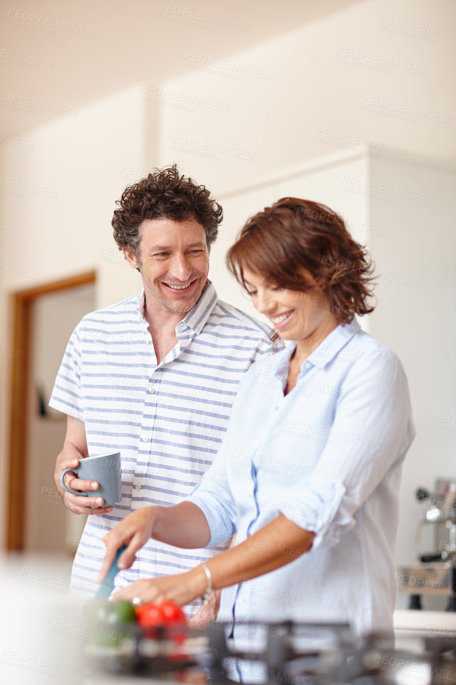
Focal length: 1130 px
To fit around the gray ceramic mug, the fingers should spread 0.11 m.
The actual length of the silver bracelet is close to 0.06 m.
